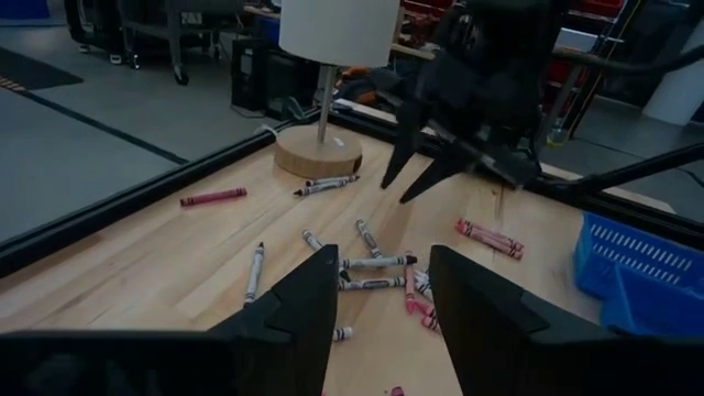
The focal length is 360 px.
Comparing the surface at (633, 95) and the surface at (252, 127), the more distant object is the surface at (633, 95).
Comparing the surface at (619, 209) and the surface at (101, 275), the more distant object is the surface at (619, 209).
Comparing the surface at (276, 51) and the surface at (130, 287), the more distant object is the surface at (276, 51).
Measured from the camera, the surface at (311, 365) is 7 cm away.
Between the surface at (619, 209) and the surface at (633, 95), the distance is 560 cm.
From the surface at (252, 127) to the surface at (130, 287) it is 258 cm.
